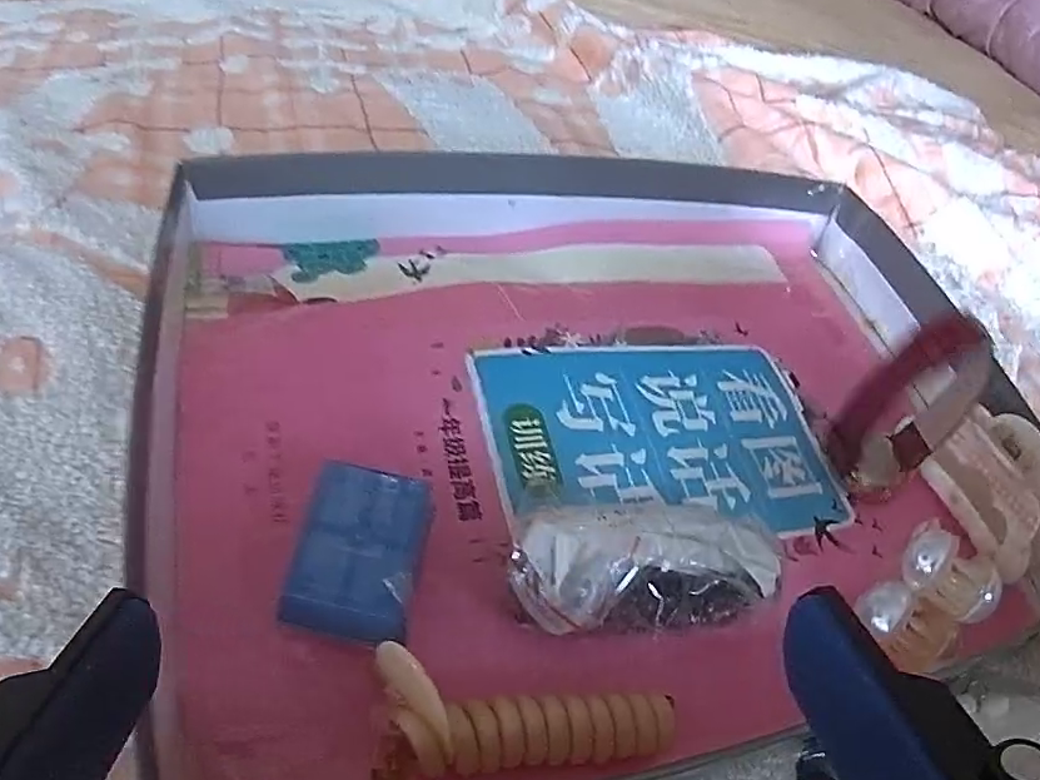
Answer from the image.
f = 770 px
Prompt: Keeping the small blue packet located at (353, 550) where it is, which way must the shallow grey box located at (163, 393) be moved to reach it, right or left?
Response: right

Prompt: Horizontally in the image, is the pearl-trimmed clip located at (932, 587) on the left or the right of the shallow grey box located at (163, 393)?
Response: right

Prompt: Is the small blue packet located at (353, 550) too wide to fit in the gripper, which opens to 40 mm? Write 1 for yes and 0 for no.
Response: 0

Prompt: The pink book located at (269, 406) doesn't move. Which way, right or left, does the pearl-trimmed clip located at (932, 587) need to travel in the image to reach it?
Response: left

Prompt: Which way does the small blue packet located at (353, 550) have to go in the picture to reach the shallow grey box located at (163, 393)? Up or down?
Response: up

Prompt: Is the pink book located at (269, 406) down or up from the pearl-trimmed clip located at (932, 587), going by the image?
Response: up

